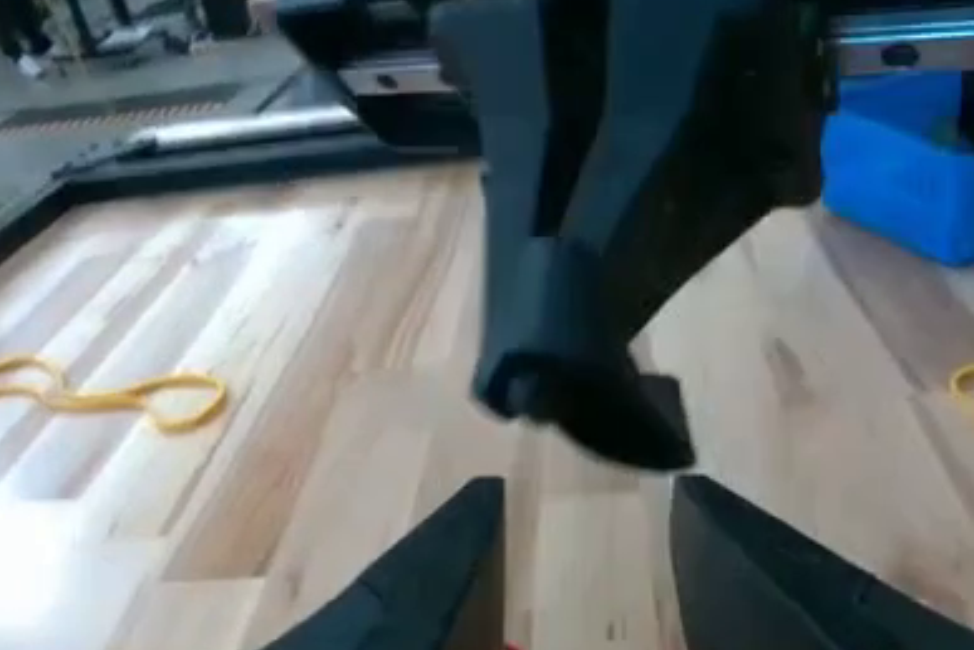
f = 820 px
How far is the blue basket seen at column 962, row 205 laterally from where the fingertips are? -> 17.2cm right
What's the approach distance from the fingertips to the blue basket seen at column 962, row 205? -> 24.7cm
